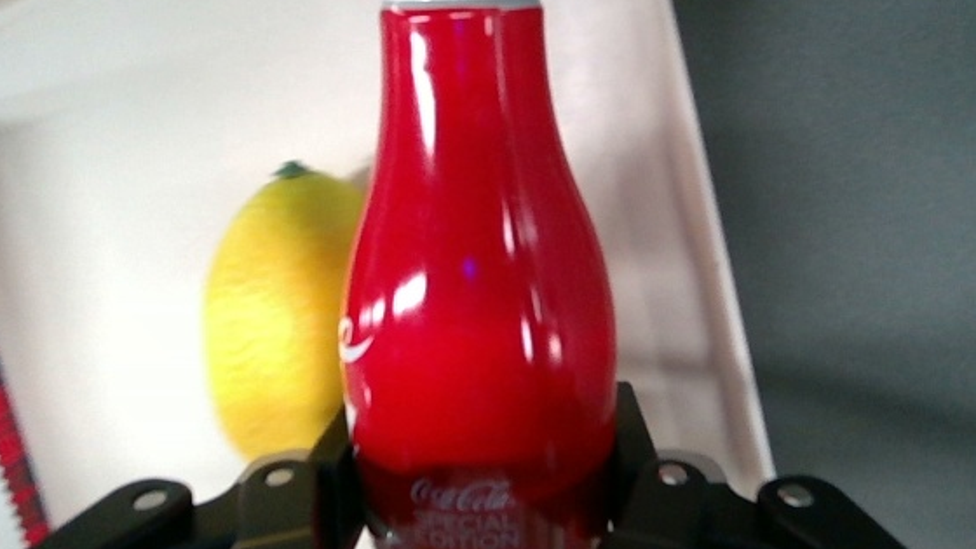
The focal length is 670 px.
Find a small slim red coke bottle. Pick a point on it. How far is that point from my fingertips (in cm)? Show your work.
Where the fingertips would meet: at (485, 414), depth ≈ 15.5 cm
Small slim red coke bottle: at (478, 338), depth ≈ 10.0 cm
Forward = object depth - fingertip depth = 10.0 - 15.5 = -5.5 cm
Right of the fingertips ≈ 0.2 cm
Down from the fingertips ≈ -3.0 cm
Total distance = √(forward² + right² + down²) = √((-5.5)² + 0.2² + (-3.0)²) = 6.3 cm
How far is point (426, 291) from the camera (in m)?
0.101
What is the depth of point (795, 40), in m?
0.154
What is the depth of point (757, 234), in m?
0.165
